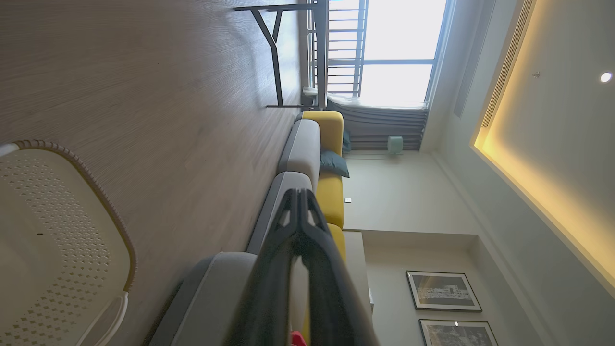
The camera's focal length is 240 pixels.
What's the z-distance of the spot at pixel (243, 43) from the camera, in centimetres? 128.7 centimetres from the camera.
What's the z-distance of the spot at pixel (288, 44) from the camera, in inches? The spot at pixel (288, 44) sits about 95.0 inches away.
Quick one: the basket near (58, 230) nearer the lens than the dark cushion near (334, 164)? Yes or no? yes
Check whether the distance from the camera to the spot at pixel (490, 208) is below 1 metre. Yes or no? no
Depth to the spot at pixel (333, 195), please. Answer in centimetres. Its depth is about 243.3 centimetres.
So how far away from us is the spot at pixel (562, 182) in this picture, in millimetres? I'd estimate 1719 millimetres.
